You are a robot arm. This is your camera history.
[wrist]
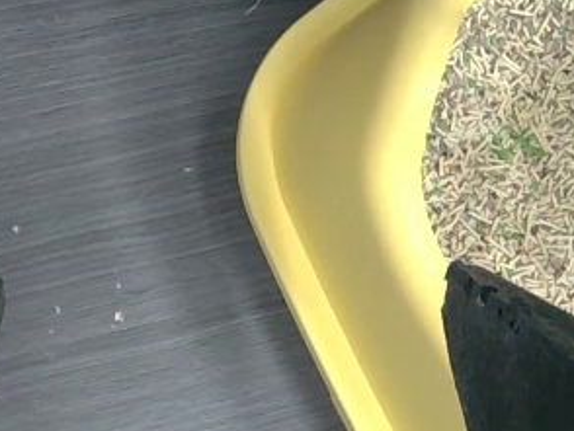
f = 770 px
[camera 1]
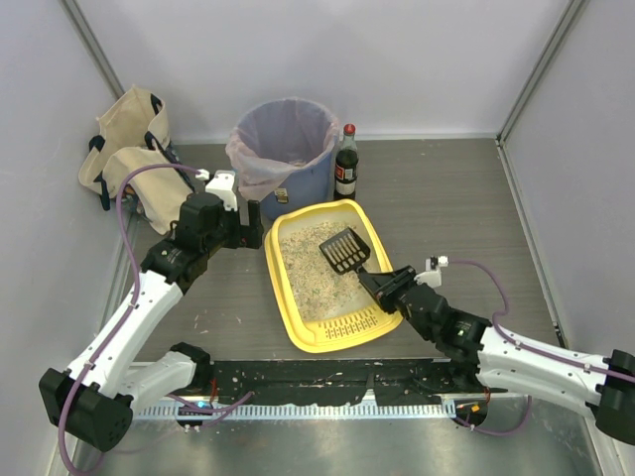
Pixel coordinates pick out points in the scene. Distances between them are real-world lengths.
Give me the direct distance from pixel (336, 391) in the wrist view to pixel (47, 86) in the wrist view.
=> About 7.4 inches.
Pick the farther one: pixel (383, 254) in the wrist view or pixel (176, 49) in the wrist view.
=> Pixel (176, 49) in the wrist view, it's more distant.
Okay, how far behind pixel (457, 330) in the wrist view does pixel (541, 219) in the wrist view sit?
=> Around 8.7 inches deeper.
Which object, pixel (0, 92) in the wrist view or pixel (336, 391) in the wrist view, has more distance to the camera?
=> Pixel (0, 92) in the wrist view, I'd say.
